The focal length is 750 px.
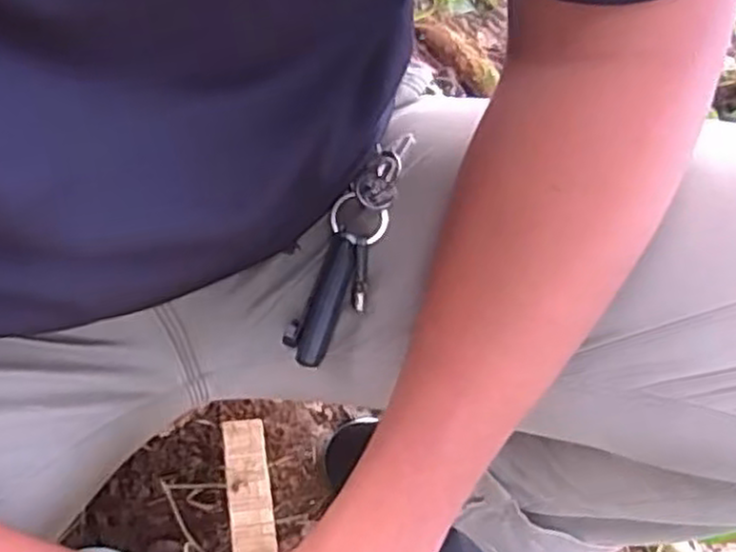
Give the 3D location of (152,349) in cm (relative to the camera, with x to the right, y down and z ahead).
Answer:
(-11.2, 3.8, 38.5)

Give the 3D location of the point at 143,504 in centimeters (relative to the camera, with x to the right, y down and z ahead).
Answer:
(-19.0, 19.3, 62.6)

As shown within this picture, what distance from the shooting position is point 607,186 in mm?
290

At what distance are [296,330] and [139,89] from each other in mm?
177

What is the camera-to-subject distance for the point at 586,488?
0.434 meters

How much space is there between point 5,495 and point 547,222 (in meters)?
0.279

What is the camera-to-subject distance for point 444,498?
32.8 cm

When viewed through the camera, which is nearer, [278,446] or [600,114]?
[600,114]

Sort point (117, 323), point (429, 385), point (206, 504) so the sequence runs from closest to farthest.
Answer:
point (429, 385), point (117, 323), point (206, 504)

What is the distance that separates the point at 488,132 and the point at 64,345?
0.227 meters

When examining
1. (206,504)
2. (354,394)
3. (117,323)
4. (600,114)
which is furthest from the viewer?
(206,504)

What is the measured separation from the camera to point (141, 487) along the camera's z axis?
0.634m

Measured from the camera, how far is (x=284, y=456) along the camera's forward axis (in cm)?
66.9

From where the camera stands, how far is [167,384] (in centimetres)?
39.9

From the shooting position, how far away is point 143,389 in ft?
1.277

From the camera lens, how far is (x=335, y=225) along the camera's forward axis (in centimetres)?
38.9

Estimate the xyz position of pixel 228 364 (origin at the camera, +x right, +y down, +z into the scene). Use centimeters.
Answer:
(-7.6, 4.8, 40.9)

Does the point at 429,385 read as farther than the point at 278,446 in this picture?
No

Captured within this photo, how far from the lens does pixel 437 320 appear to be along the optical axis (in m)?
0.318

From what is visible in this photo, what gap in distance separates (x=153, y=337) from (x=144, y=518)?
302 millimetres

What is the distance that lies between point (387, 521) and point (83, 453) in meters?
0.163

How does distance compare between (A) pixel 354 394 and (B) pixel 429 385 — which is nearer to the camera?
(B) pixel 429 385

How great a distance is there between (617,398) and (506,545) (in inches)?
8.64
